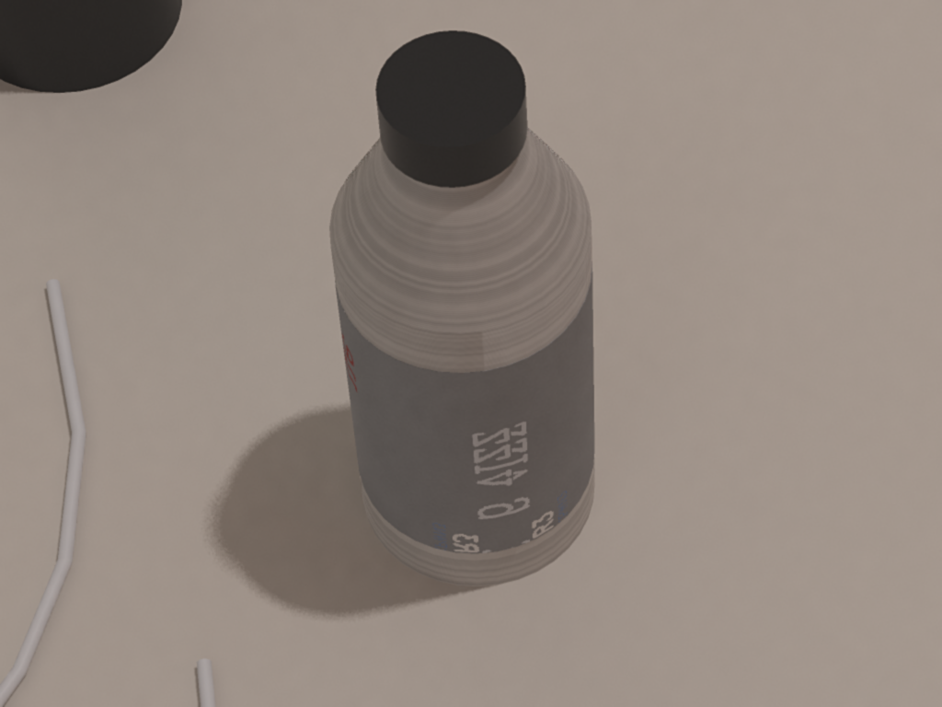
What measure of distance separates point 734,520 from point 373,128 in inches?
5.87

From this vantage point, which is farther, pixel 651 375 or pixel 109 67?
pixel 109 67

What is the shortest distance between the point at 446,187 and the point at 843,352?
0.171 m

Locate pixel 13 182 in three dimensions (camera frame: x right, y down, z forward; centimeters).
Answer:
(-11.7, -4.4, 80.2)

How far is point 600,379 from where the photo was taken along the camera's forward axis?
76.0 cm

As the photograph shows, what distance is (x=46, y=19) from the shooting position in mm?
794

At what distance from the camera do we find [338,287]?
2.179 ft

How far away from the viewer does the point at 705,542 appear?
0.733 m

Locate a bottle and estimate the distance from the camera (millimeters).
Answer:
(466,319), 642 millimeters

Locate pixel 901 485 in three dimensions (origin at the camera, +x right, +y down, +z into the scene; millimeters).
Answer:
(102, 31, 740)

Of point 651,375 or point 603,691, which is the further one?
point 651,375

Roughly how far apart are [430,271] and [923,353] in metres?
0.172

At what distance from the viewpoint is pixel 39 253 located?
2.588 feet

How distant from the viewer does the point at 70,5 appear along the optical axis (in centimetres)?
79.1

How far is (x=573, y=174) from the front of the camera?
663mm

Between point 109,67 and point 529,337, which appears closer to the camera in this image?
point 529,337

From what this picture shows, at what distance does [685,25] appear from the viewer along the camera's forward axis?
2.700ft

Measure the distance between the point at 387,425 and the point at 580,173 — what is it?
0.136 meters
